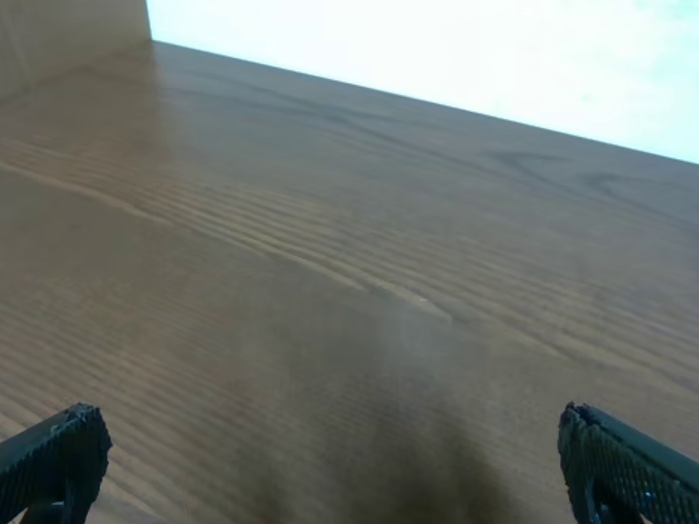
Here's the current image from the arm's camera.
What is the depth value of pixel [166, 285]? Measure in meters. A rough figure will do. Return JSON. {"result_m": 0.32}
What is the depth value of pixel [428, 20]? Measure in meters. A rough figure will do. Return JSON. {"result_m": 0.55}
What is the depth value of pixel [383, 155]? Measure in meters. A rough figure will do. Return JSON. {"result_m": 0.49}
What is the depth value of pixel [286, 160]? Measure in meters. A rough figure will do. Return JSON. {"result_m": 0.46}
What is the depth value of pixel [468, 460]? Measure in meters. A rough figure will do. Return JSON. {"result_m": 0.25}
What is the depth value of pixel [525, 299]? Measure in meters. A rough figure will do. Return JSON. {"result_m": 0.35}
